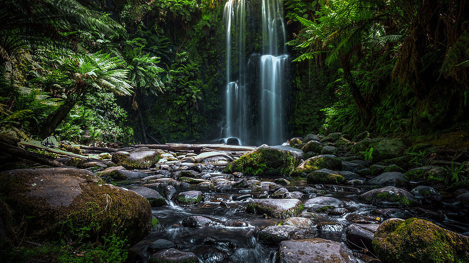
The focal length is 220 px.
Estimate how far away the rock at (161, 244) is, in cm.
231.1
